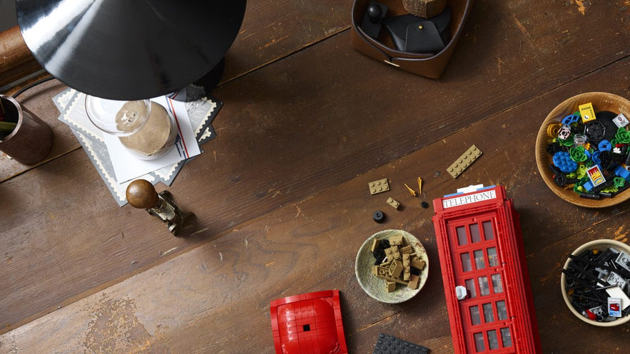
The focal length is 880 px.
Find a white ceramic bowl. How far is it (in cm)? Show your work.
Location: (626, 252)
Opposite edges: (600, 326), (616, 241)
Size in the image = sqrt((616 - 600)^2 + (326 - 241)^2) = 86 px
Physical size ≈ 10.6 cm
Distance from the camera = focal length * physical size / size in the image = 880 * 10.6 / 86 = 108.5 cm
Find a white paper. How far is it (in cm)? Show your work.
Location: (165, 158)
Opposite edges: (114, 172), (191, 123)
Size in the image = sqrt((191 - 114)^2 + (172 - 123)^2) = 91 px
Physical size ≈ 12.1 cm
Distance from the camera = focal length * physical size / size in the image = 880 * 12.1 / 91 = 117.0 cm
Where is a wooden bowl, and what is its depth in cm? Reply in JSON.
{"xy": [598, 105], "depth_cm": 111.2}
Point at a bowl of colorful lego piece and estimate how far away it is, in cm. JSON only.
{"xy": [596, 150], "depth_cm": 110.0}
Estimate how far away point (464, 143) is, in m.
1.134
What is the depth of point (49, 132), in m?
1.179
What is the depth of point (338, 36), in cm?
116.8
